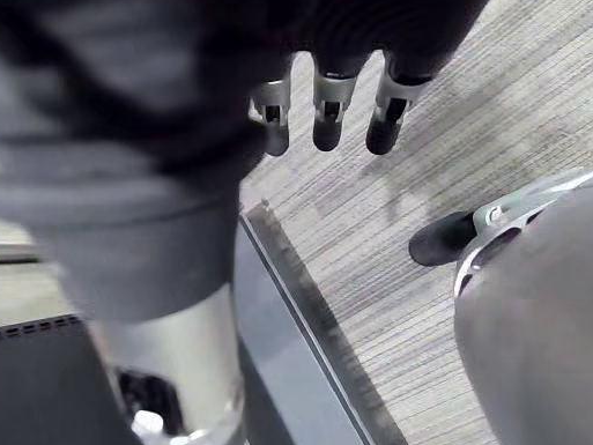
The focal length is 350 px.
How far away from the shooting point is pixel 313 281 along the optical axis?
64.9 centimetres

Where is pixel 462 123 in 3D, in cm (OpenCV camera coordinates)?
(26.1, -15.7, 57.4)

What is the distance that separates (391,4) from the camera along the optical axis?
0.071 m

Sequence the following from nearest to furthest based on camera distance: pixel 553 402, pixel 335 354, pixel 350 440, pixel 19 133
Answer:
1. pixel 19 133
2. pixel 553 402
3. pixel 350 440
4. pixel 335 354

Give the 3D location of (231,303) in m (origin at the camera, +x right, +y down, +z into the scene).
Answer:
(-0.014, 0.017, 0.073)

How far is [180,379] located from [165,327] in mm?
12

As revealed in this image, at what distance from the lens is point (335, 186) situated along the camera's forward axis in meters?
0.639

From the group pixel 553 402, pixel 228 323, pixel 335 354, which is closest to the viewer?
pixel 228 323

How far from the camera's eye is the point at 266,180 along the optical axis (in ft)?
2.252

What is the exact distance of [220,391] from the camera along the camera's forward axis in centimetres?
7.2

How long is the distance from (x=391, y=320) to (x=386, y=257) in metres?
0.106

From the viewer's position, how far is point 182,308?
6.2 cm

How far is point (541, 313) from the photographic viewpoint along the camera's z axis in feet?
0.500

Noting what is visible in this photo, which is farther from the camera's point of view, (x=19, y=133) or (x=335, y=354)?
(x=335, y=354)

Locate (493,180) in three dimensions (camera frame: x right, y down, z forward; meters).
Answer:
(0.298, -0.064, 0.558)

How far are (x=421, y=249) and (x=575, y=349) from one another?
444 mm

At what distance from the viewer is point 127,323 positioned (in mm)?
60

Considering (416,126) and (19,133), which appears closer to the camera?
(19,133)

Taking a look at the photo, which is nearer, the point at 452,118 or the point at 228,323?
the point at 228,323

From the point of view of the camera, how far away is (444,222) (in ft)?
1.796

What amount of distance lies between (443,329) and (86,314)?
599 mm

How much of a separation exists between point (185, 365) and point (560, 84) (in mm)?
657

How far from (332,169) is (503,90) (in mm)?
283
